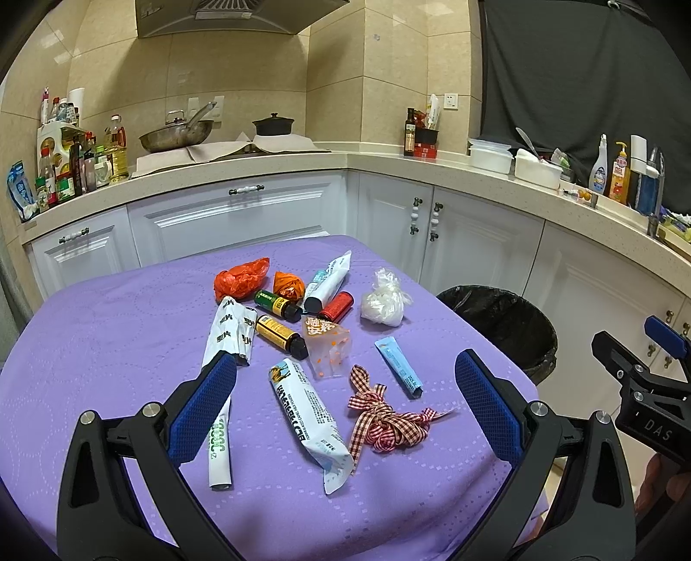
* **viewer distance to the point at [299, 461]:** 6.7in
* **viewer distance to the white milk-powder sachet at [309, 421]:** 7.2in
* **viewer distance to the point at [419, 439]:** 6.8in
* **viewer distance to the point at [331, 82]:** 41.6in
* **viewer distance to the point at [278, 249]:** 20.4in
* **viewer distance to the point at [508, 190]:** 20.2in
